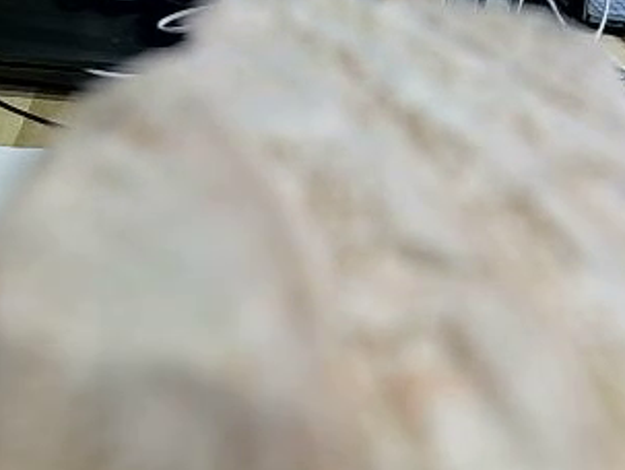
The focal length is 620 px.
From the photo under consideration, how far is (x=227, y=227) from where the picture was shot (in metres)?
0.07

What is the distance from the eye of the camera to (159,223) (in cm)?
7.0

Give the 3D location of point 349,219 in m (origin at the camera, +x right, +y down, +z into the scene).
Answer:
(0.004, -0.002, 0.069)

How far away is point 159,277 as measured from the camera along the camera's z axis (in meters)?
0.06

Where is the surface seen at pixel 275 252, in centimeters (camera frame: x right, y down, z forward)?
(-0.4, 0.2, 6.4)

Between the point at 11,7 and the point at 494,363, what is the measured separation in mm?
543

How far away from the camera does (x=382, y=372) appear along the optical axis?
52mm

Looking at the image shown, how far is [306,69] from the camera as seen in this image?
3.82 inches

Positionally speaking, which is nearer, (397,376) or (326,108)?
(397,376)

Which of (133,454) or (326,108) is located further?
(326,108)

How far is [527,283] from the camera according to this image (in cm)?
6.2

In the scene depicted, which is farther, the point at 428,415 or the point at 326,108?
the point at 326,108

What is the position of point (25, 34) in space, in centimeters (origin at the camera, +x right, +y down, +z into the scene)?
(-19.2, -13.5, 48.7)

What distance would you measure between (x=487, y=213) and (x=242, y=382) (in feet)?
0.12

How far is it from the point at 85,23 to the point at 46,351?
0.49 meters

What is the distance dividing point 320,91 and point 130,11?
18.64 inches

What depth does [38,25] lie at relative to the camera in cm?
49.6

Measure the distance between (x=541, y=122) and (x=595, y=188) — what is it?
1.6cm

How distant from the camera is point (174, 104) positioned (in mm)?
87

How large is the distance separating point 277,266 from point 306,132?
2.6 centimetres

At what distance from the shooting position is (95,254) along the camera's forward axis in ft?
0.23
